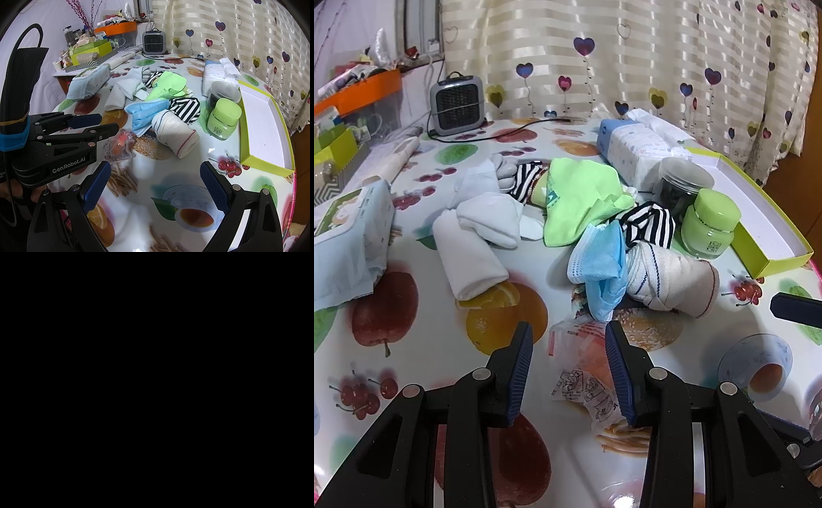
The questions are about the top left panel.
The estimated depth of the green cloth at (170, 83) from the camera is 248 mm.
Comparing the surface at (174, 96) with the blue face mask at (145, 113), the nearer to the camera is the blue face mask at (145, 113).
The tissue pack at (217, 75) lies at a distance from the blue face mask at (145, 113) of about 192 mm.
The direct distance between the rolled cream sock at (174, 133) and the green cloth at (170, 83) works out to 135 mm.
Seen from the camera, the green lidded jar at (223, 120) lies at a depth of 166 mm.
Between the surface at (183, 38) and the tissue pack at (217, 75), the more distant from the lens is the surface at (183, 38).
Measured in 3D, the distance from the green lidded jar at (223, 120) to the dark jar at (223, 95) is 59 mm.
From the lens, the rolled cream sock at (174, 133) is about 167 mm away.
